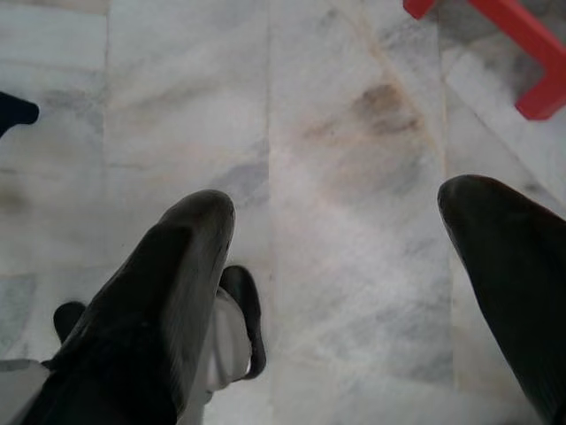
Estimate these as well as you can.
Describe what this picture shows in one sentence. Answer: Two dark gripper fingers point out over a pale marble floor, with part of a red object at the top right and a person's dark shoes at the lower left.
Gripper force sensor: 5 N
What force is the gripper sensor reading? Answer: The gripper force sensor reads 5 N.
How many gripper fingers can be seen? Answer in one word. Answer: Two
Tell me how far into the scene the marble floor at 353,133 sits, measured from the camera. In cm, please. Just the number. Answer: 62.2
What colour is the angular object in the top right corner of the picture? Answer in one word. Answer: Red
